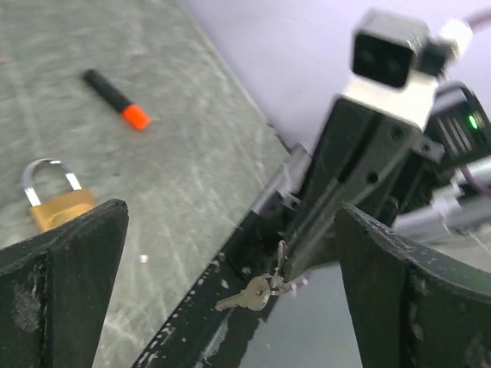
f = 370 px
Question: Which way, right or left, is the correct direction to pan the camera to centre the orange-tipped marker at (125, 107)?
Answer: left

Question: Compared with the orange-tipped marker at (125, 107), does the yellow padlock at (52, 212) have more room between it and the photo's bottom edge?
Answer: no

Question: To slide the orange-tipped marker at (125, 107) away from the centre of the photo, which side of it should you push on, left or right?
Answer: right

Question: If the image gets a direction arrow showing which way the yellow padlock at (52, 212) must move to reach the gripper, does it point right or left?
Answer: right

